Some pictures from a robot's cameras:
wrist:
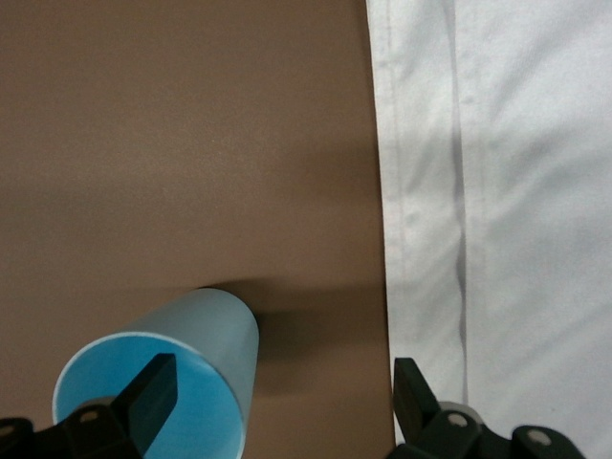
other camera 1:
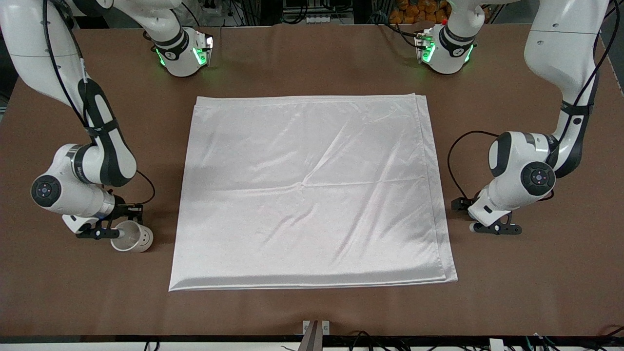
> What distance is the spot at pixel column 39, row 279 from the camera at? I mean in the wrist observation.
~22.2 cm.
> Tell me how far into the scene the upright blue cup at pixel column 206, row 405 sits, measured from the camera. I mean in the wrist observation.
~20.1 cm.
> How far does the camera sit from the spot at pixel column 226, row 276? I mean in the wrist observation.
~21.5 cm.
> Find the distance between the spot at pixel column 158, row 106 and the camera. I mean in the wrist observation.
~20.0 cm.
